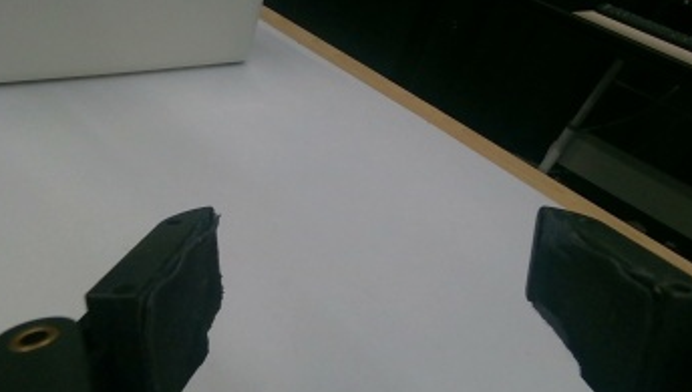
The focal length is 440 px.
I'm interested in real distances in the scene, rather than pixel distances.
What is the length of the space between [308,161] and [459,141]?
0.23m

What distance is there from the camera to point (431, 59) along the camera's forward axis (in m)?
1.57

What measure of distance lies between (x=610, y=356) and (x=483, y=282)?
227 mm

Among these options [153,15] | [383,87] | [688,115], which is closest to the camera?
[153,15]

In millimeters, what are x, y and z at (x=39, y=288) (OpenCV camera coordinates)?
(-139, 42, 192)

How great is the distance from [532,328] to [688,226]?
161.4cm

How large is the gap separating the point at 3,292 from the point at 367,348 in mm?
169

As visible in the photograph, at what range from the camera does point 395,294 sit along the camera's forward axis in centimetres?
25.9

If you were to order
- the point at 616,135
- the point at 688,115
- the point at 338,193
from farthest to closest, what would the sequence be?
the point at 616,135
the point at 688,115
the point at 338,193

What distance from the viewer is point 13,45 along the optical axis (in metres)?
0.29

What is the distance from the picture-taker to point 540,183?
18.95 inches

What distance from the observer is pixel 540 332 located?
0.27 m

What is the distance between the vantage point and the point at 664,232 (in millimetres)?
1822

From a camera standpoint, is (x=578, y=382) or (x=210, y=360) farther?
(x=578, y=382)

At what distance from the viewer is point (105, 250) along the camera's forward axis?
220mm

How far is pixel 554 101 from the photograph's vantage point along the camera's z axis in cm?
176.4

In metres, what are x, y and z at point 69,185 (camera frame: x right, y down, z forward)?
(-0.159, -0.006, 0.247)

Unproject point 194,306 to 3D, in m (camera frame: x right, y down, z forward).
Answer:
(-0.028, 0.021, 0.081)

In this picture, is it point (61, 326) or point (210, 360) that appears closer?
point (61, 326)

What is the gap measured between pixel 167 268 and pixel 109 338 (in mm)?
14

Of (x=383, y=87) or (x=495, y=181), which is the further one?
(x=383, y=87)

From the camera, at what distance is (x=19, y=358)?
0.06 metres

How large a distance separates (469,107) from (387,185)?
174.6 centimetres
